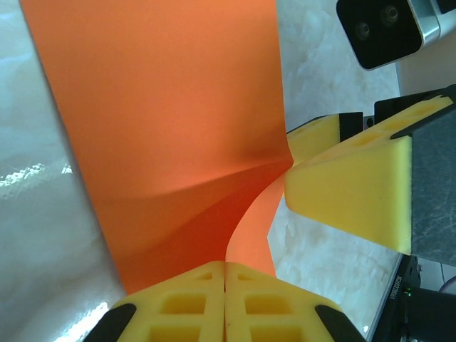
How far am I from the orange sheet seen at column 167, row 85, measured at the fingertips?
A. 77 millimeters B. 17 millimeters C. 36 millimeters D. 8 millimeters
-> A
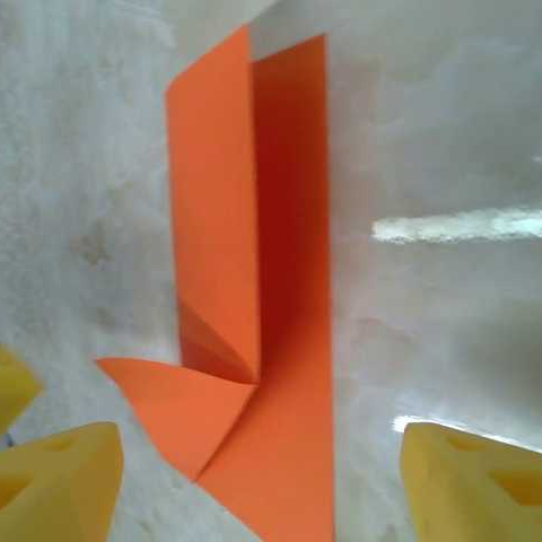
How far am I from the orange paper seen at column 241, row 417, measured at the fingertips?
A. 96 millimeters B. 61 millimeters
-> A
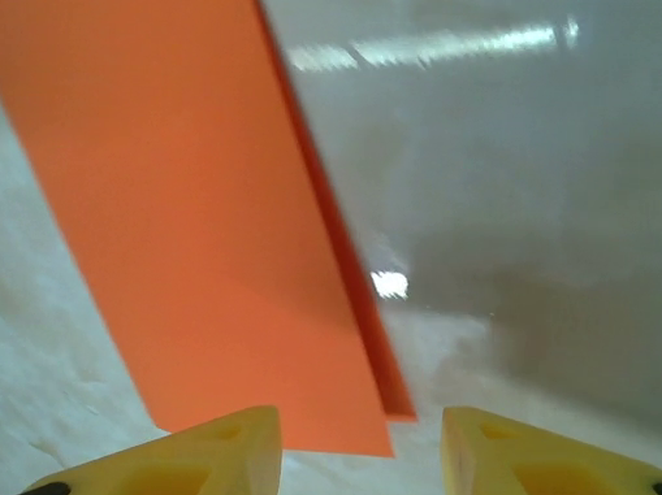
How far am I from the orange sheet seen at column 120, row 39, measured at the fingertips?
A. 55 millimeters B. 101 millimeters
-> B
